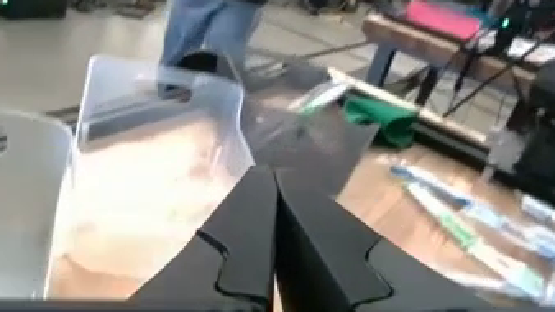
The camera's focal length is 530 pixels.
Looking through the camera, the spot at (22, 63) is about 272.1 cm away.
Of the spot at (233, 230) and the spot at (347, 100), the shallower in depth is the spot at (233, 230).
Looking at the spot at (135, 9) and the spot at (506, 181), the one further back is the spot at (135, 9).
